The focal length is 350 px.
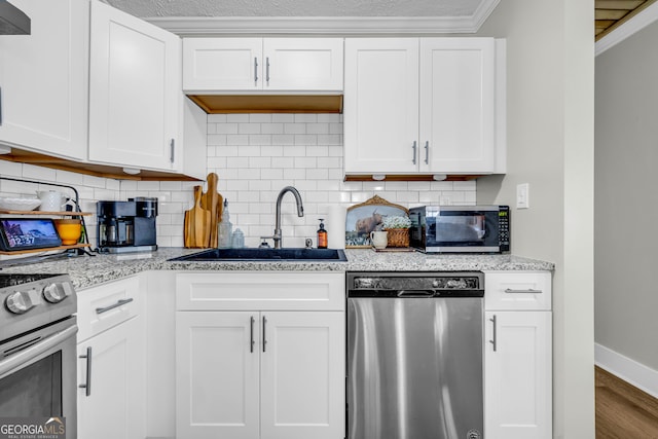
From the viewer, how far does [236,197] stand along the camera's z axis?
2.43 meters

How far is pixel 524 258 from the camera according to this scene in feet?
6.02

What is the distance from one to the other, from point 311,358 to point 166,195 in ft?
4.98

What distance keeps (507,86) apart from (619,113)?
1261mm

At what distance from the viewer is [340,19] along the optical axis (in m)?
2.35

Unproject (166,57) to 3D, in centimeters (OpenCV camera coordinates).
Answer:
(-92, -91, 198)

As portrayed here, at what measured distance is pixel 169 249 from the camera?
7.57 feet

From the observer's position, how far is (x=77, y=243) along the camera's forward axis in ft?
5.90

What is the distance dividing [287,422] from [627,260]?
8.48 feet

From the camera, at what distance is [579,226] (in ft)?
5.10

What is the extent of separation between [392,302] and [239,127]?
5.19ft

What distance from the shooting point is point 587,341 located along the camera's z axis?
155 cm

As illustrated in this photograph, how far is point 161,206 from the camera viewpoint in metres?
2.40

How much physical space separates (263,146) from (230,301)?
1.18m

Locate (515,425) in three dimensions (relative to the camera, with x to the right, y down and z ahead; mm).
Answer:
(851, 937, 1607)

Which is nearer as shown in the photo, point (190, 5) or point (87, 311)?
point (87, 311)

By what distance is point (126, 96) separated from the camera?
6.05 ft

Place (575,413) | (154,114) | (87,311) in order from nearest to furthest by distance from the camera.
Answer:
(87,311), (575,413), (154,114)

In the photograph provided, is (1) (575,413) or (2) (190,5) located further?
(2) (190,5)

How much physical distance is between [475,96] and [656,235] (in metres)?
1.56

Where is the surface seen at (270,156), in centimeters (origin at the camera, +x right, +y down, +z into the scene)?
(-40, -43, 242)

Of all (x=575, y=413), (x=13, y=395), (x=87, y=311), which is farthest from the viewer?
(x=575, y=413)

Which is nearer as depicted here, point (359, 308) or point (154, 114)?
point (359, 308)
